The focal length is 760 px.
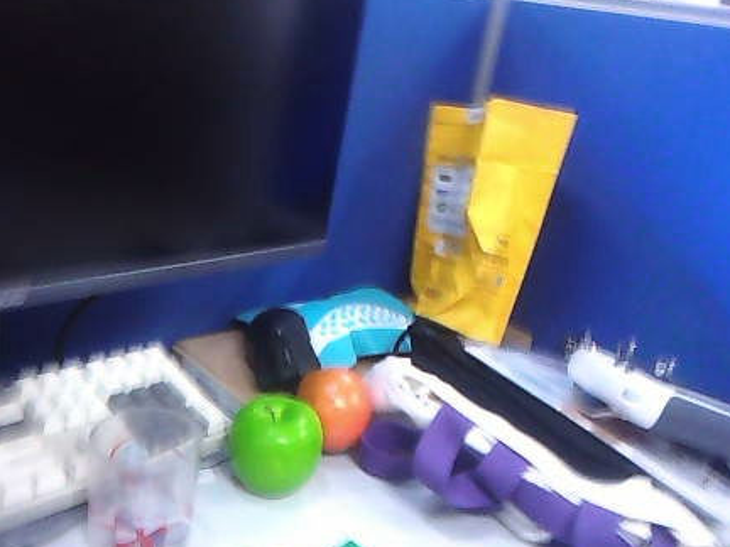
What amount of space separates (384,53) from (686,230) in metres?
0.383

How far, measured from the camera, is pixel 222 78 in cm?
58.7

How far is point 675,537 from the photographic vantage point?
0.631m

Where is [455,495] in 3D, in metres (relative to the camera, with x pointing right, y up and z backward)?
(0.073, -0.179, -0.626)

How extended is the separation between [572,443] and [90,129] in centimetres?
48.4

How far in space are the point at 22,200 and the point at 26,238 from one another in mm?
27

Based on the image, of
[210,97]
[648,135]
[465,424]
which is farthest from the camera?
[648,135]

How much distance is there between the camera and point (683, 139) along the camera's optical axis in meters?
0.832

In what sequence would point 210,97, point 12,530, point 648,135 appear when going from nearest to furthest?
point 12,530, point 210,97, point 648,135

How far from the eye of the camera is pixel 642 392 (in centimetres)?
71.0

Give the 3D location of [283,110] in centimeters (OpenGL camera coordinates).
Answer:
(-6.9, 13.8, -64.3)

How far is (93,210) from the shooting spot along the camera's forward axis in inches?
21.59

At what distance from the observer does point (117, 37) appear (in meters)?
0.516

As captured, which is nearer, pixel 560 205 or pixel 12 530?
pixel 12 530

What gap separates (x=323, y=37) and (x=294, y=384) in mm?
315

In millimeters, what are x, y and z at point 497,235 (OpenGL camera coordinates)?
(152, 44, -884)

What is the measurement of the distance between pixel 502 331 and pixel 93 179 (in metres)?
0.522

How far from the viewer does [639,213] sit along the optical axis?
34.38 inches

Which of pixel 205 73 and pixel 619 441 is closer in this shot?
pixel 205 73

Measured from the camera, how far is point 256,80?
24.07 inches

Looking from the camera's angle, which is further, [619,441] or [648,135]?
[648,135]

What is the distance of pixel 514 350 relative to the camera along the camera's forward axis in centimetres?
87.2

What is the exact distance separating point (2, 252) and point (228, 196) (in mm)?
188
